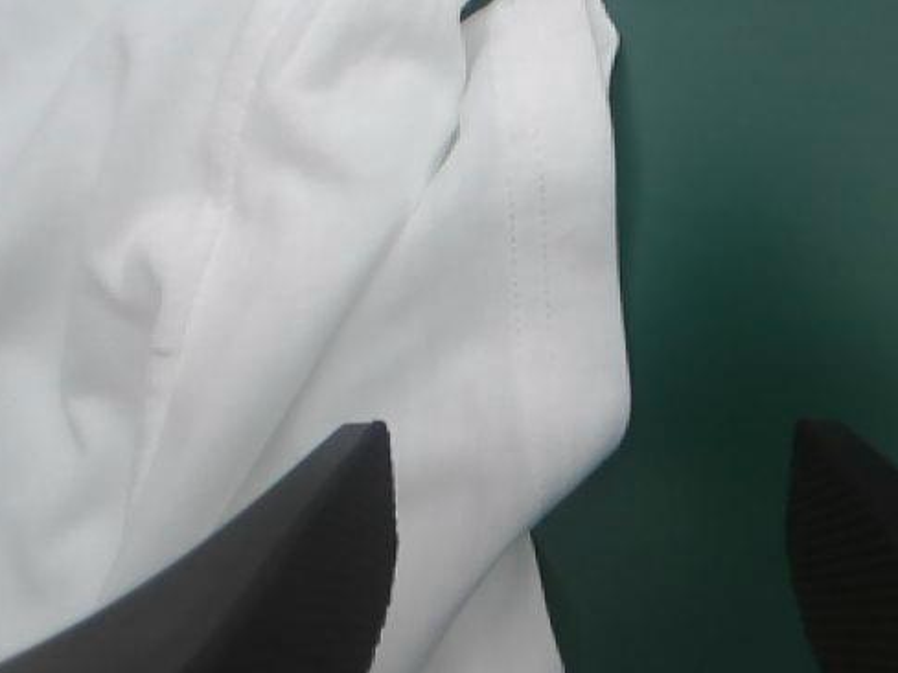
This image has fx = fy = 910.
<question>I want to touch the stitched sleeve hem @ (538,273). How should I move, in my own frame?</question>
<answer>0.009 m to the left, 0.005 m up, 0.064 m forward</answer>
